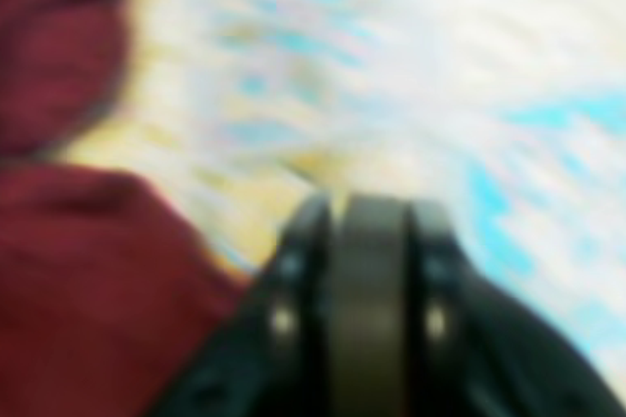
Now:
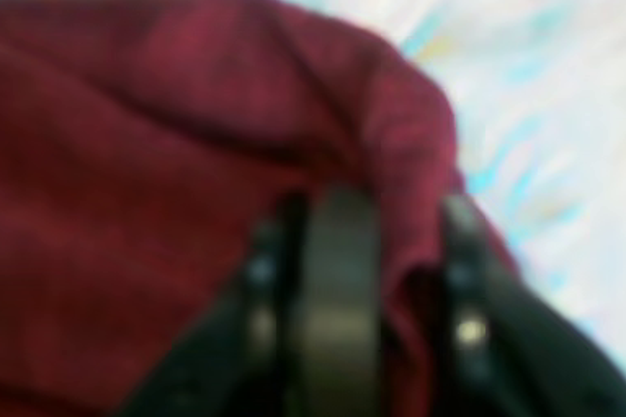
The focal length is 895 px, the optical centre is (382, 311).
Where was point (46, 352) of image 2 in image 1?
out of view
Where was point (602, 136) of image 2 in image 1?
out of view
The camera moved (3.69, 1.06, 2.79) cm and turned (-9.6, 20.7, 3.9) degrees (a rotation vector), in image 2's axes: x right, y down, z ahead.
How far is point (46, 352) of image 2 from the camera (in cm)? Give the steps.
Same point in image 1: out of view, so can't triangulate
Depth by eye: about 19.5 cm
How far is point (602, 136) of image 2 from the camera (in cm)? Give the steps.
Same point in image 1: out of view, so can't triangulate
Depth by eye: about 27.2 cm
